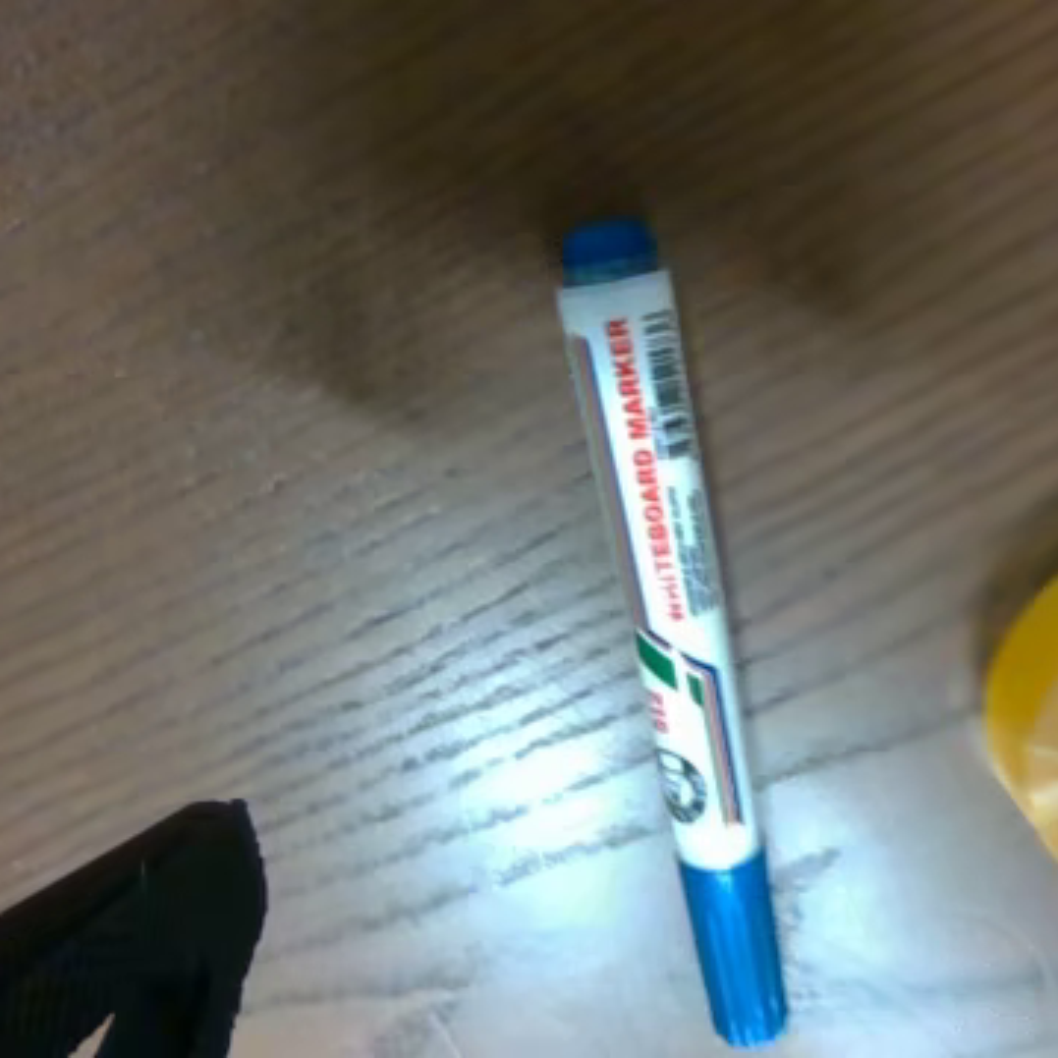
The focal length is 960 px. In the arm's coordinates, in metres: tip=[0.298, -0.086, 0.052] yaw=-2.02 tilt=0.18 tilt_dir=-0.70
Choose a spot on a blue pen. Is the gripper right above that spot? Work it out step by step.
Blue pen: pixel (614, 296)
Going straight down, the gripper lands at: (633, 664)
Error right in the image ≈ -0.002 m
Error up in the image ≈ 0.055 m
Image right, in the arm's axes = (cos(yaw), sin(yaw)) = (cos(-2.02), sin(-2.02)) = (-0.434, -0.901)
Image up, in the arm's axes = (-sin(yaw), cos(yaw)) = (0.901, -0.434)
Move = error right × image right + error up × image up = -0.002 × (-0.434, -0.901) + 0.055 × (0.901, -0.434) = (0.050, -0.022) m
Target = tip + move = (0.298, -0.086) + (0.050, -0.022) = (0.348, -0.108) m
Distance to move = √(0.050² + (-0.022)²) = 0.055 m
Lined up (within 0.02 m)? 0.055 ≥ 0.02, so no
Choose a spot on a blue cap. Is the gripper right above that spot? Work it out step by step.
Blue cap: pixel (726, 894)
Going straight down, the gripper lands at: (633, 664)
Error right in the image ≈ 0.016 m
Error up in the image ≈ -0.041 m
Image right, in the arm's axes = (cos(yaw), sin(yaw)) = (cos(-2.02), sin(-2.02)) = (-0.434, -0.901)
Image up, in the arm's axes = (-sin(yaw), cos(yaw)) = (0.901, -0.434)
Move = error right × image right + error up × image up = 0.016 × (-0.434, -0.901) + (-0.041) × (0.901, -0.434) = (-0.044, 0.003) m
Target = tip + move = (0.298, -0.086) + (-0.044, 0.003) = (0.254, -0.083) m
Distance to move = √((-0.044)² + 0.003²) = 0.044 m
Lined up (within 0.02 m)? 0.044 ≥ 0.02, so no
